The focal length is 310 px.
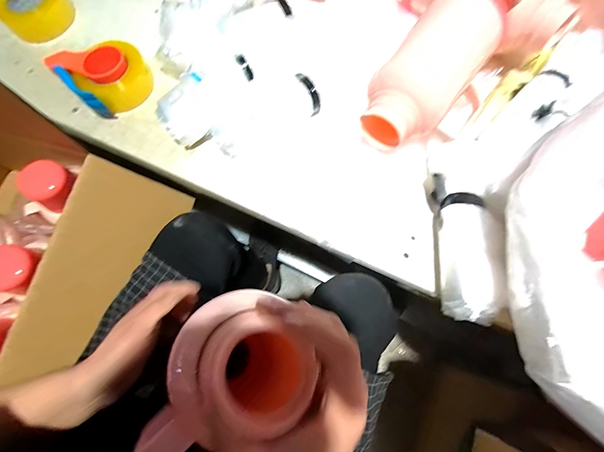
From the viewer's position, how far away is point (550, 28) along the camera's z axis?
18.38 inches

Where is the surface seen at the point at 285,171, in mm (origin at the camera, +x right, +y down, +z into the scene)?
(-30, -100, 555)

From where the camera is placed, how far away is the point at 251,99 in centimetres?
48.1

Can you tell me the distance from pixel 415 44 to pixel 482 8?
0.118 meters

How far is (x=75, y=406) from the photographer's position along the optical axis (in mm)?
297

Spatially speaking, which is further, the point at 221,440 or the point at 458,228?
the point at 458,228

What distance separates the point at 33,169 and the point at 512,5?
0.801 m

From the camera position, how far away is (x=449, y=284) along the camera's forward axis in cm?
42.1

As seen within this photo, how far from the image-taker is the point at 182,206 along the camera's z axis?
608 mm

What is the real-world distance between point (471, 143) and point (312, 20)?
349 millimetres

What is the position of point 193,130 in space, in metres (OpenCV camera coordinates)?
(-0.181, -0.159, 0.511)

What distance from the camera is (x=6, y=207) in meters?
0.557

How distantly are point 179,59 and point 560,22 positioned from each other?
0.600 metres

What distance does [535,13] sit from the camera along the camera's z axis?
46.7cm

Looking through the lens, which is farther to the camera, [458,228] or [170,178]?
[170,178]

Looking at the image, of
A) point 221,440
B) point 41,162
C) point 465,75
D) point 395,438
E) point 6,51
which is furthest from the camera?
point 395,438

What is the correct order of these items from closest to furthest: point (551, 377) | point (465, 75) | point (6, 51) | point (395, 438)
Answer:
point (551, 377)
point (465, 75)
point (6, 51)
point (395, 438)

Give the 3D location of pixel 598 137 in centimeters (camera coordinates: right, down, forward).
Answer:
(33.8, -10.1, 34.9)

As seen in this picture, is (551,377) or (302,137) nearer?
(551,377)

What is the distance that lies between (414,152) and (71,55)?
0.587m

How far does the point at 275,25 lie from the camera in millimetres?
528

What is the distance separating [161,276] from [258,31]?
44.1 cm

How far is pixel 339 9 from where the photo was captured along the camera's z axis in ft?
1.841
